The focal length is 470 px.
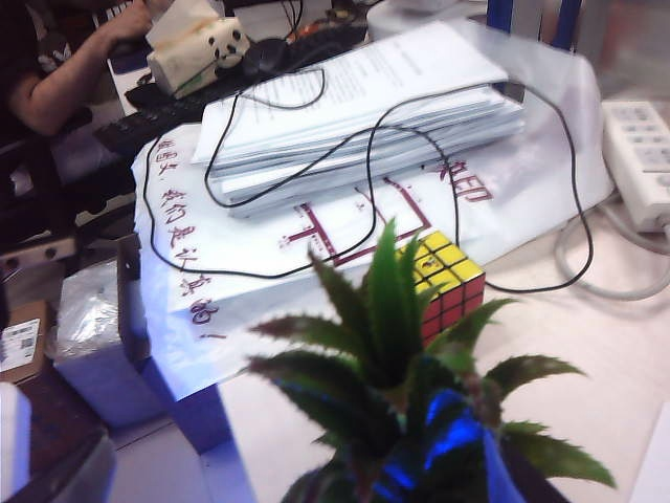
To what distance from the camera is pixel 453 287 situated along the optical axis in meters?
0.33

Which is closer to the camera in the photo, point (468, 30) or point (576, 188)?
point (576, 188)

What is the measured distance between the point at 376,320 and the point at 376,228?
301 mm

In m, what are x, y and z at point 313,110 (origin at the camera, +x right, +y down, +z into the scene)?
(-0.029, -0.149, 0.508)

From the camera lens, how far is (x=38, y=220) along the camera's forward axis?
1188 mm

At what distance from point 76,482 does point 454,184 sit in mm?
415

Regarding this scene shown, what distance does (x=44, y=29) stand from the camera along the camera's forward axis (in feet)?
3.65

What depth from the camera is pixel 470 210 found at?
0.43 metres

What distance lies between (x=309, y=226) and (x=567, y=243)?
0.762 ft

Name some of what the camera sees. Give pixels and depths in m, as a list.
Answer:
- power strip (639, 157): 0.434 m

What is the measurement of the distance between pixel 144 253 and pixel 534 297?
354 mm

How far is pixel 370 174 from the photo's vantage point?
459 mm

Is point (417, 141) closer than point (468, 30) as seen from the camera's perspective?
Yes

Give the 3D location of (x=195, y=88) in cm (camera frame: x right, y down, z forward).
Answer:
(-21.6, -23.9, 70.7)

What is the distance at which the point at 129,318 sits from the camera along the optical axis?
94.2 cm

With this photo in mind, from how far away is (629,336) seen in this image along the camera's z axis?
13.68 inches

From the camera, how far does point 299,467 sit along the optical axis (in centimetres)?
30.8

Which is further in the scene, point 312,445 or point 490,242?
point 490,242
